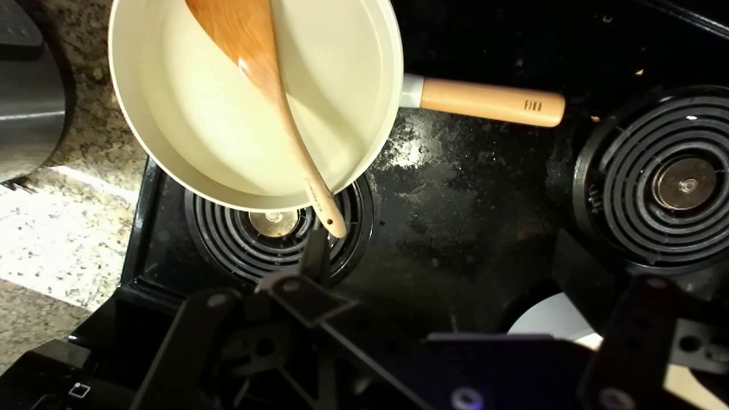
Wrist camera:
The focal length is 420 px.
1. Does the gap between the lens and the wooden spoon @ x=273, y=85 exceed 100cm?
no
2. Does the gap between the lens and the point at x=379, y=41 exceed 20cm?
yes
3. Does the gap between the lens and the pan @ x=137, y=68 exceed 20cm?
yes
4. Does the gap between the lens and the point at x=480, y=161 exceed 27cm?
yes
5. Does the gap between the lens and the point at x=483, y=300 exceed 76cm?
no
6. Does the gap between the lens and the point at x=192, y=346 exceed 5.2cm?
yes
